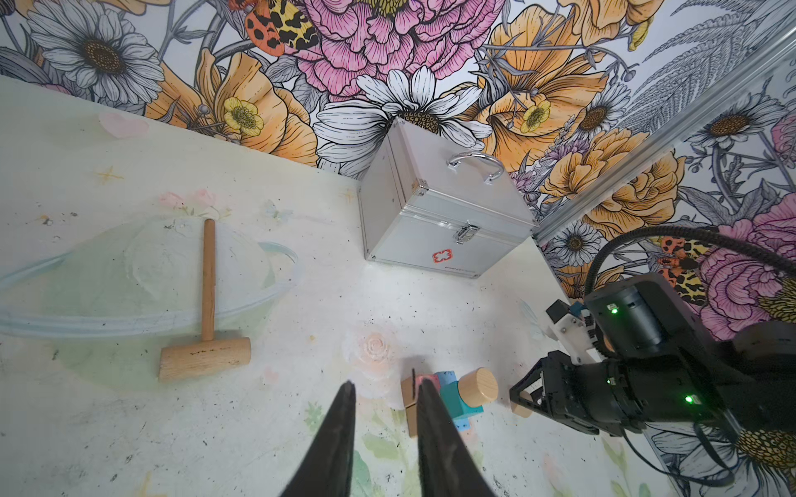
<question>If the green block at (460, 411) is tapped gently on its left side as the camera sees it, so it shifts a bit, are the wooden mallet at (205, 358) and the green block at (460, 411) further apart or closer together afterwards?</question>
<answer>further apart</answer>
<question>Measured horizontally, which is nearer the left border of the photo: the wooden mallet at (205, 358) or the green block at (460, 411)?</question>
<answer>the wooden mallet</answer>
